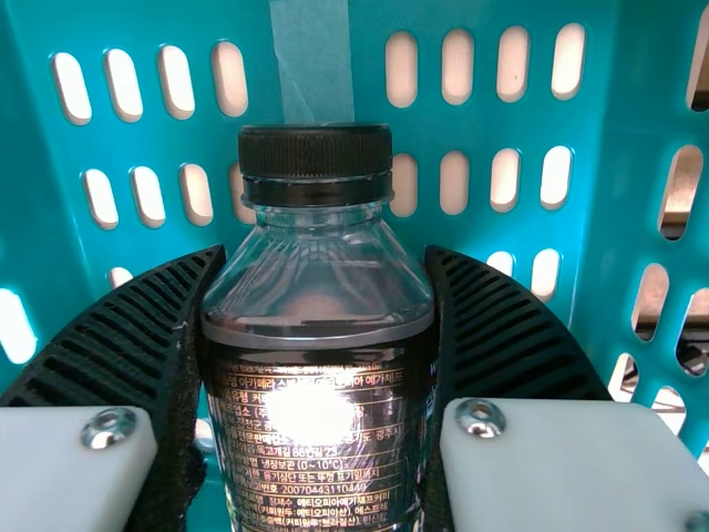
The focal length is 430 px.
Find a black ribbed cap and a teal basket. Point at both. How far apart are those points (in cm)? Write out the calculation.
Black ribbed cap: at (334, 165), depth ≈ 9.9 cm
Teal basket: at (314, 55), depth ≈ 13.7 cm
Gap in the image plane ≈ 4.4 cm
Depth gap = 13.7 - 9.9 = 3.8 cm
Distance = √(gap in the image plane² + depth gap²) = √(4.4² + 3.8²) = 5.8 cm
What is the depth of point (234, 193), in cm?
15.6
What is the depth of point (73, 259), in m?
0.164
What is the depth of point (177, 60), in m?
0.140
